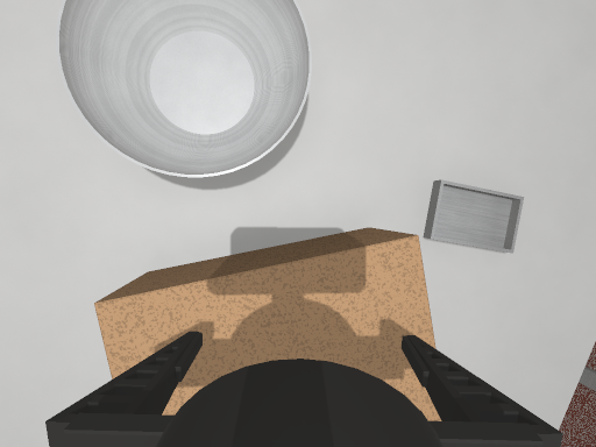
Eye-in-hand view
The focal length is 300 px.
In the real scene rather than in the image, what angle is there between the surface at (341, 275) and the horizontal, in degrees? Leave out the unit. 0
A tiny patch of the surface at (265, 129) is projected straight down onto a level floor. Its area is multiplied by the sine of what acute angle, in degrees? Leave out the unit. 42
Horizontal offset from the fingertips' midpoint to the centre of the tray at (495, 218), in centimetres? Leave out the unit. 16.6
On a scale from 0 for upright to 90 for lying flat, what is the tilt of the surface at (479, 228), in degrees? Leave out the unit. 90
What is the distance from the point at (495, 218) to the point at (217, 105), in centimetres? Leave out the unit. 24.1
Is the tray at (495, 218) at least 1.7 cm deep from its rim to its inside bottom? Nope
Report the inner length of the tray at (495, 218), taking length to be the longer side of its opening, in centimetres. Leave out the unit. 7.0
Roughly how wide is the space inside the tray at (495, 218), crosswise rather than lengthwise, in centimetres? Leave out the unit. 4.2
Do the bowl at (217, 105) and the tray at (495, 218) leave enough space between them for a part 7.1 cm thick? Yep
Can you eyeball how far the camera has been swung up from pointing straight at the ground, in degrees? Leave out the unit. 9
